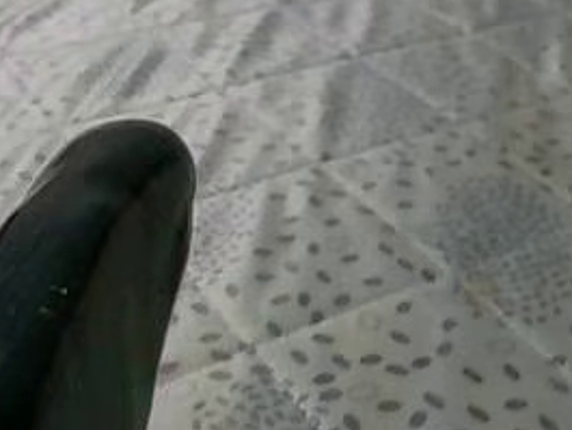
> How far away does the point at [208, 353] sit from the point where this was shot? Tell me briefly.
The camera sees the point at [208, 353] at a depth of 13.4 inches.
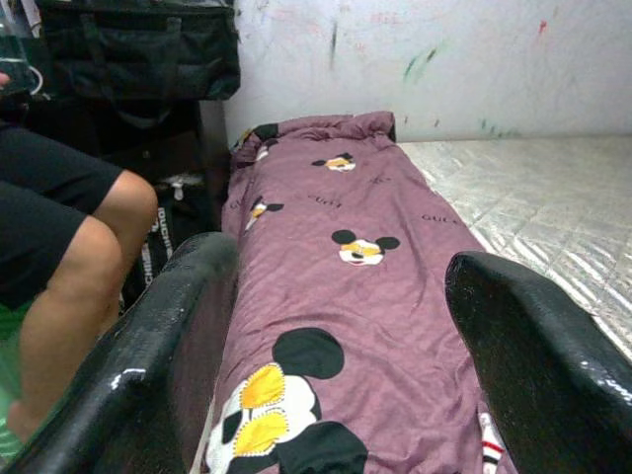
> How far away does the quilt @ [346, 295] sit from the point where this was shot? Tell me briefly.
The camera sees the quilt @ [346, 295] at a depth of 26.2 inches.
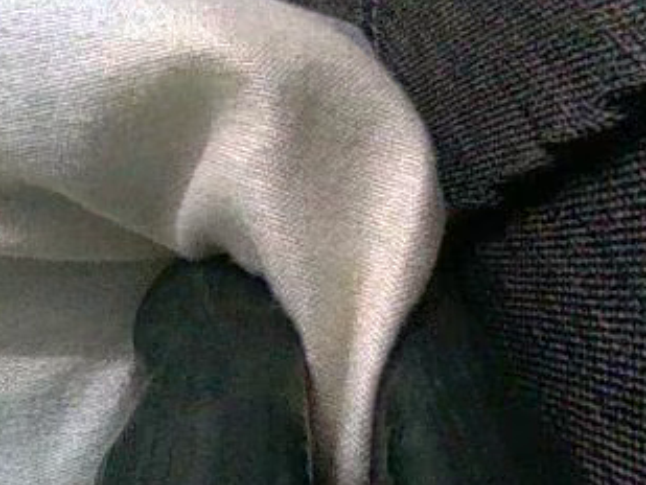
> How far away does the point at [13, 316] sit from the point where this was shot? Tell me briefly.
The camera sees the point at [13, 316] at a depth of 3.3 inches.
